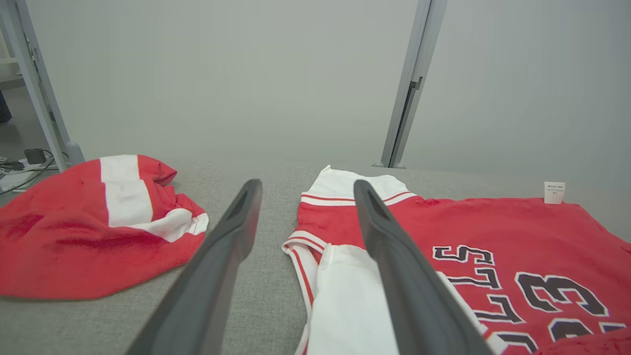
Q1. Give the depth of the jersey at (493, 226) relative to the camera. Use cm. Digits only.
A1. 29.8

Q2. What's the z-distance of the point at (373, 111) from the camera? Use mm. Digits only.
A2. 681

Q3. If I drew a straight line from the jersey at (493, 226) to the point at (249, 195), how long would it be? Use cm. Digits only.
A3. 33.0

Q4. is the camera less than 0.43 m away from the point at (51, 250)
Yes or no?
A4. yes

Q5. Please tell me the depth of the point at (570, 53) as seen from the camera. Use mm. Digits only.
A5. 596

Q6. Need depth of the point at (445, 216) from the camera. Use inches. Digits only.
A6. 12.0

